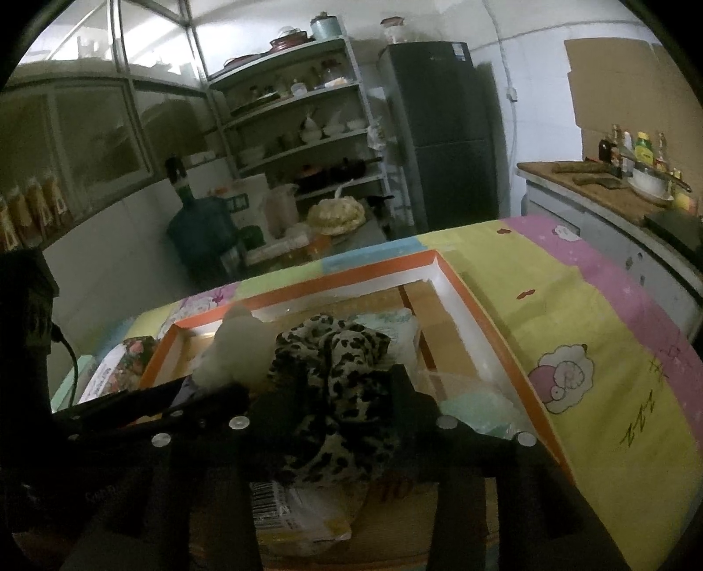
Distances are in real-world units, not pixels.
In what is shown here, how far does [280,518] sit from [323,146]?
6.931 ft

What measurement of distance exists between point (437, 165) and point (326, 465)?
71.77 inches

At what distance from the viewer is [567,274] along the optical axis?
0.654ft

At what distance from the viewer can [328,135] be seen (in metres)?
1.56

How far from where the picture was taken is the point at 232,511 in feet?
0.14

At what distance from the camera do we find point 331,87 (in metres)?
1.37

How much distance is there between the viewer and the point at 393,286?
0.840 ft

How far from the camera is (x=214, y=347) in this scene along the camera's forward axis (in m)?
0.16

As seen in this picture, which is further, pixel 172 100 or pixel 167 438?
pixel 172 100

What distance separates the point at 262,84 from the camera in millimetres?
1503

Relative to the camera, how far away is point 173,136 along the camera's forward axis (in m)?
1.09

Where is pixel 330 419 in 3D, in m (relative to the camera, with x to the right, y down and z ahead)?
(-0.006, 0.047, 0.100)

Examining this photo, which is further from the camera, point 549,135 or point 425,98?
point 425,98

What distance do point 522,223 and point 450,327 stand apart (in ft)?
0.78

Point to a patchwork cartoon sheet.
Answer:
[615, 334]

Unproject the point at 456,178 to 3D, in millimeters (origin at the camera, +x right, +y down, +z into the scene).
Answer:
(747, -820, 1591)

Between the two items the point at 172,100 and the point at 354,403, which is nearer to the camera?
the point at 354,403

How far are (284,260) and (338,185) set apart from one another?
1.03m
